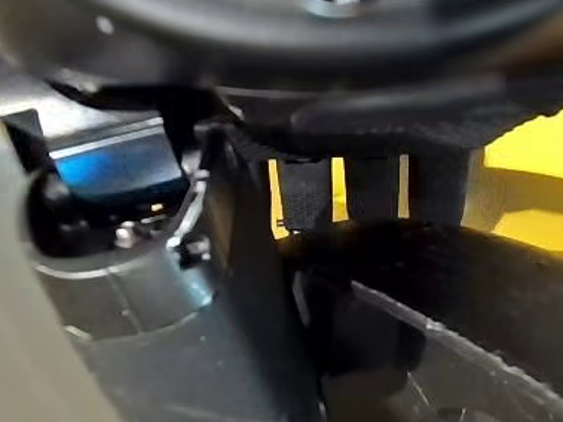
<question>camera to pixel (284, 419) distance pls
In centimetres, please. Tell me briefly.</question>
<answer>Its depth is about 7.4 centimeters.</answer>
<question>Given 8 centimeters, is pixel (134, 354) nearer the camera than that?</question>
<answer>Yes</answer>
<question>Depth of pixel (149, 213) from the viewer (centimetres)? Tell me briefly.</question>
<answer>6.6 centimeters.</answer>
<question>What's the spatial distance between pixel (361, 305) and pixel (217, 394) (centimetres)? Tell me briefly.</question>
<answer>About 2.9 centimeters apart.</answer>
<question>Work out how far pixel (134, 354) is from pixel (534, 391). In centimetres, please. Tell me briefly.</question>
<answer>Estimated: 6.1 centimeters.</answer>
